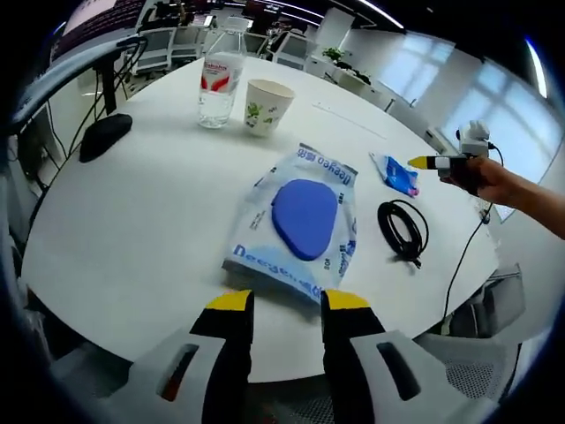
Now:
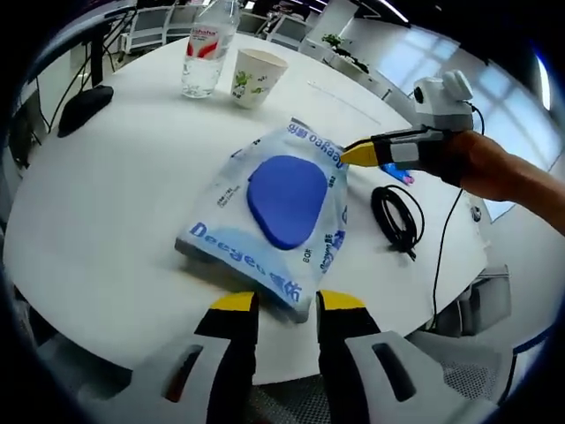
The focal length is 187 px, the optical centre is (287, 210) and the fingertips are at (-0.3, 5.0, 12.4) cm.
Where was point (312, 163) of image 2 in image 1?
[323, 184]
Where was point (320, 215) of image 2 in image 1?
[333, 229]
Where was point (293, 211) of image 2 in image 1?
[312, 228]
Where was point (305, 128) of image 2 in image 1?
[312, 152]
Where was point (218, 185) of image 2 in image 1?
[248, 211]
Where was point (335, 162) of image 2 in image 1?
[341, 179]
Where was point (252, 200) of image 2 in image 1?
[277, 222]
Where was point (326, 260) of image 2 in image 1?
[342, 266]
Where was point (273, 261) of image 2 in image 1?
[301, 271]
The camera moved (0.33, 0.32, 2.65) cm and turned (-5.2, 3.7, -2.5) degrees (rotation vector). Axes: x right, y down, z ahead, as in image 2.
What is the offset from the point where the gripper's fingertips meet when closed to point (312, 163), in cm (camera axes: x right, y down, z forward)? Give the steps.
In image 1: (323, 184)
Lens distortion: small
Without the rotation = (323, 184) rotated by (5.2, -3.7, 2.5) degrees = (313, 168)
Shift in y = 168 - 163 = 5 px, too small to triangulate
Depth ~ 20.6 cm
Right of the camera = (x - centre x) * depth / focal length = (312 - 287) * 20.6 / 187 = 2.8 cm
Down from the camera = (y - centre y) * depth / focal length = (163 - 210) * 20.6 / 187 = -5.2 cm
From the fingertips = (right, down, depth) - fingertips = (2.8, -5.2, 20.6) - (-0.3, 5.0, 12.4) = (3.1, -10.2, 8.2) cm
Is that point where the fingertips would close? no
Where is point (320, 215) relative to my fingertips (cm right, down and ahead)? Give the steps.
In image 1: (333, 229)
Lens distortion: small
Without the rotation = (333, 229) rotated by (5.2, -3.7, 2.5) degrees = (320, 214)
Shift in y = 214 - 215 = -1 px, too small to triangulate
Depth ~ 17.8 cm
Right of the camera = (x - centre x) * depth / focal length = (320 - 287) * 17.8 / 187 = 3.1 cm
Down from the camera = (y - centre y) * depth / focal length = (215 - 210) * 17.8 / 187 = 0.5 cm
From the fingertips = (right, down, depth) - fingertips = (3.1, 0.5, 17.8) - (-0.3, 5.0, 12.4) = (3.4, -4.5, 5.4) cm
Is that point where the fingertips would close? no
